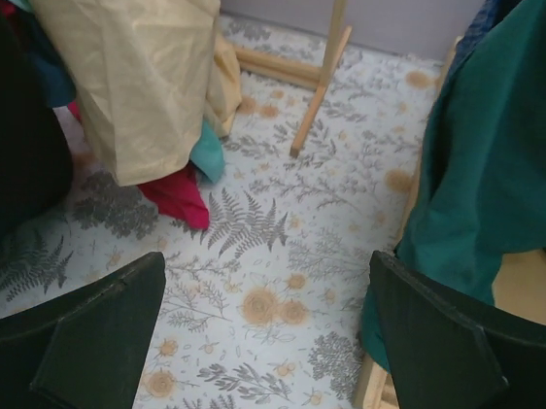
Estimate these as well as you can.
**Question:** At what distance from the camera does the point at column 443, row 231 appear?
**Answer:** around 26.4 centimetres

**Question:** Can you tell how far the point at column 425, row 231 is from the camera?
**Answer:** around 26.6 centimetres

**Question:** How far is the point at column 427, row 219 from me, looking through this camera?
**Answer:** around 26.0 centimetres

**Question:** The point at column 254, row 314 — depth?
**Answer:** around 46.3 centimetres

